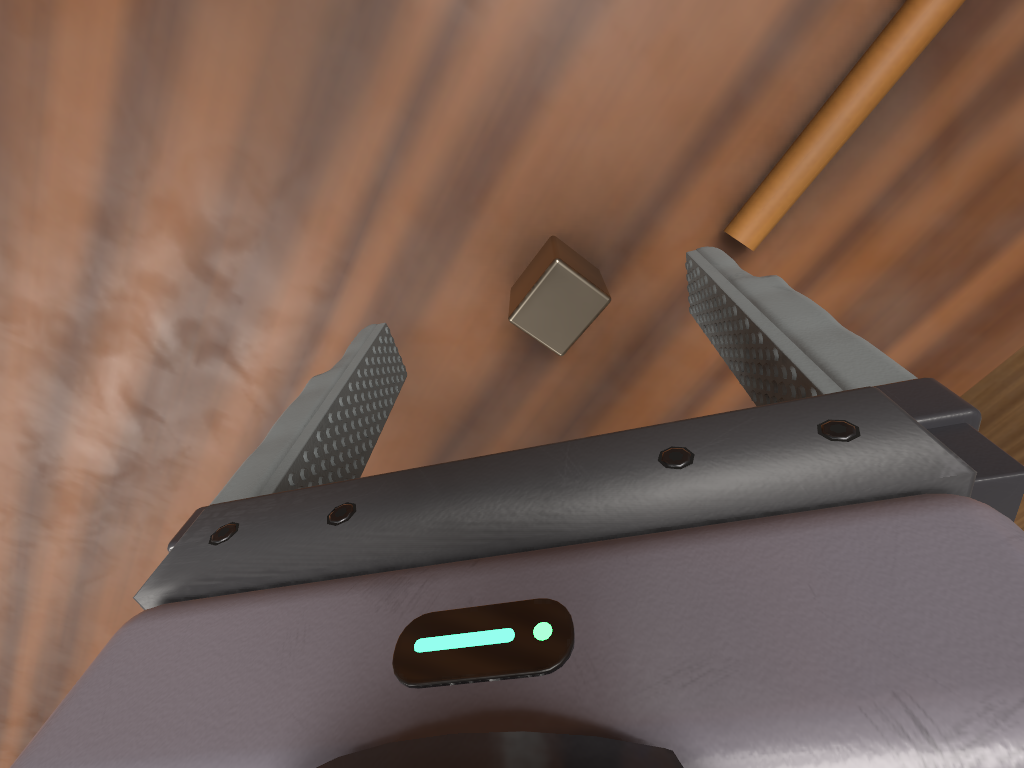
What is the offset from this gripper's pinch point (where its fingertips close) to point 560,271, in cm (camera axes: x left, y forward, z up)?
(-1.0, 1.1, 2.0)

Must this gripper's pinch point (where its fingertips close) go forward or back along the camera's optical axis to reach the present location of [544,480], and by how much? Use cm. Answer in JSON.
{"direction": "back", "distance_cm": 11.4}

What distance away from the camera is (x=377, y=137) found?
208 millimetres

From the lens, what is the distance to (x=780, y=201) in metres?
0.20

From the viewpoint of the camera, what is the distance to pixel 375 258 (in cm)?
23.5

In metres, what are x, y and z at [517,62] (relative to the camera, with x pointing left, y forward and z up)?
(-0.002, 0.194, 0.127)

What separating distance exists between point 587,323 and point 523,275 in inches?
1.70

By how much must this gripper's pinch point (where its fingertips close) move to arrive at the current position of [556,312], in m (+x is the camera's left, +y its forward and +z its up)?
(-0.010, 0.020, 0.005)

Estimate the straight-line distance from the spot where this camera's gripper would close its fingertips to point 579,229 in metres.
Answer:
0.07

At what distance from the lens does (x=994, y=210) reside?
21.7cm

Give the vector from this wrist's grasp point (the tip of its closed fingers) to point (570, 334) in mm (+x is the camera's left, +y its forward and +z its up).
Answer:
(-16, 24, -4)

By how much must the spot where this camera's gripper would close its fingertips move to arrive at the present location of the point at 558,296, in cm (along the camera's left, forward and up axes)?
(-1.0, 1.6, 1.1)

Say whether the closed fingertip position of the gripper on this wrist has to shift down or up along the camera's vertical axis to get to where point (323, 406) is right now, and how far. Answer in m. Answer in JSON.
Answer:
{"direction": "down", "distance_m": 0.031}

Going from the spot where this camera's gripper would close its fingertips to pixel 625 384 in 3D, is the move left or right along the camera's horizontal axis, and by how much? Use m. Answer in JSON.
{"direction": "right", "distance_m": 0.053}

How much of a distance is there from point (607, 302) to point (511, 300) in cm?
4.4

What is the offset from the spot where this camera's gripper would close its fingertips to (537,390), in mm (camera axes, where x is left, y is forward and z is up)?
(-5, 85, -28)

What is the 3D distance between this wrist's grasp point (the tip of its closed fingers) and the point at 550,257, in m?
0.03

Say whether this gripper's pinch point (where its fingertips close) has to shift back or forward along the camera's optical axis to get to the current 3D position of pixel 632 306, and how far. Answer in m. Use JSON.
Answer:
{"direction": "forward", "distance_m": 0.059}

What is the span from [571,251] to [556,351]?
0.05m

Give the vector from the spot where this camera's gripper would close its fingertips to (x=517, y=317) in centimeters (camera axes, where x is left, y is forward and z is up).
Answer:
(0.7, 2.1, 0.3)
